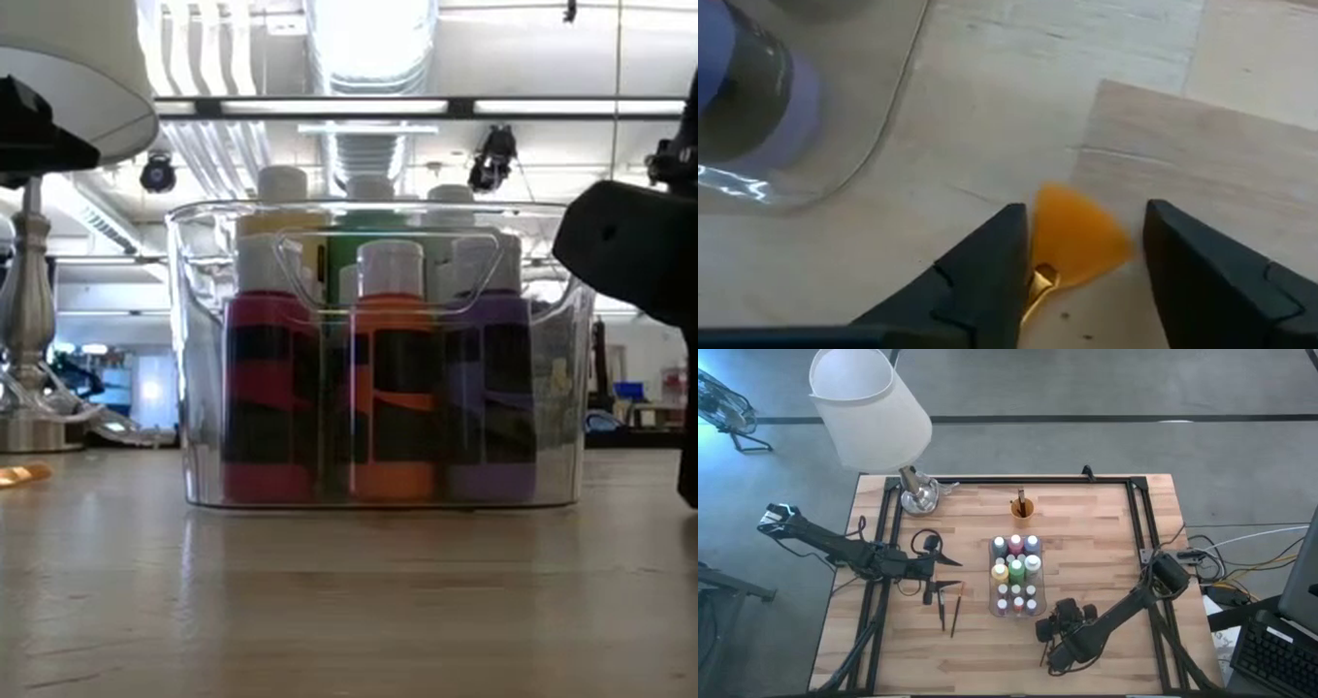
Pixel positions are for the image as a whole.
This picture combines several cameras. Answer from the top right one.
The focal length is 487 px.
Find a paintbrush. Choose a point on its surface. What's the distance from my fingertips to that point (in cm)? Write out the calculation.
Where the fingertips would meet: pixel (1098, 225), depth: about 10.9 cm
Paintbrush: pixel (1078, 238), depth: about 10.5 cm
Ahead = object depth - fingertip depth = 10.5 - 10.9 = -0.4 cm
Right of the fingertips: about -0.5 cm
Down from the fingertips: about 0.2 cm
Distance = sqrt(ahead^2 + right^2 + down^2) = sqrt((-0.4)^2 + (-0.5)^2 + 0.2^2) = 0.7 cm
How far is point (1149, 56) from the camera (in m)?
0.11
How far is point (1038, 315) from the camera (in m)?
0.10
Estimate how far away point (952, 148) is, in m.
0.11
